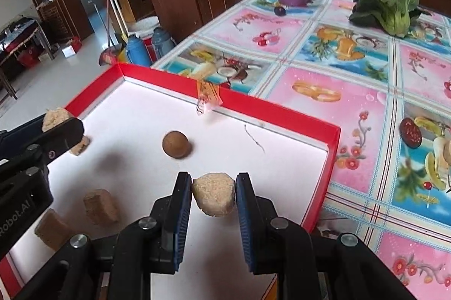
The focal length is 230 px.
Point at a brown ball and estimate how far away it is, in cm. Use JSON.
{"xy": [177, 147], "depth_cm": 17.9}
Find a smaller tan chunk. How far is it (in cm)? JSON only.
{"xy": [99, 203], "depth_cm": 14.1}
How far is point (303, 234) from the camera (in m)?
0.068
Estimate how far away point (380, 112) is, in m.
0.187
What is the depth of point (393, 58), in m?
0.241
